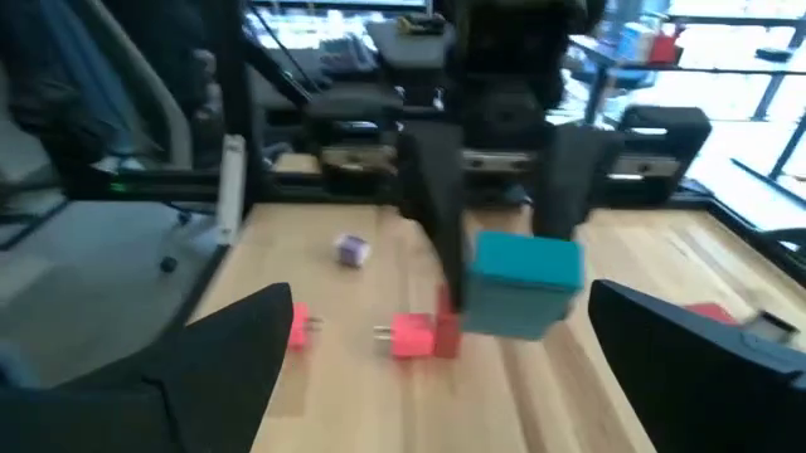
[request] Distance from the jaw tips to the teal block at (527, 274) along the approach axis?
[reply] about 1.6 cm
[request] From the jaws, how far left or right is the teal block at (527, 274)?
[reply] 2.5 cm to the right
